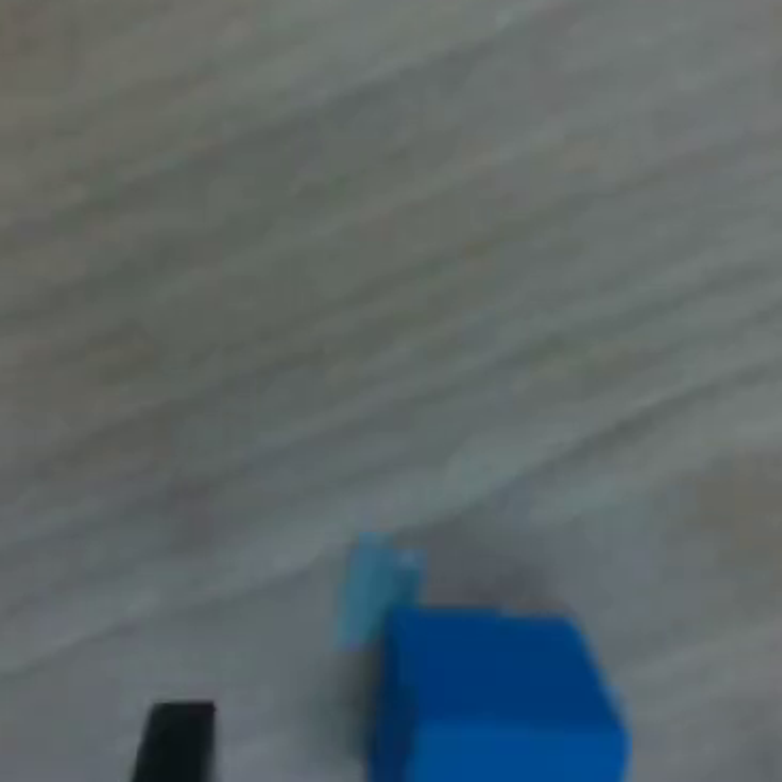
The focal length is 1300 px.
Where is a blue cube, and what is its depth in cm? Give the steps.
Pixel: (492, 701)
Endpoints: (379, 697), (610, 697)
Apparent span = 610 - 379 = 231 px
Real span ≈ 2.9 cm
Depth = focal length × real span / apparent span = 1300 × 2.9 / 231 = 16.3 cm
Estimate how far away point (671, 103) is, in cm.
15.5
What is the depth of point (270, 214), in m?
0.155
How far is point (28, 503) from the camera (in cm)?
16.3
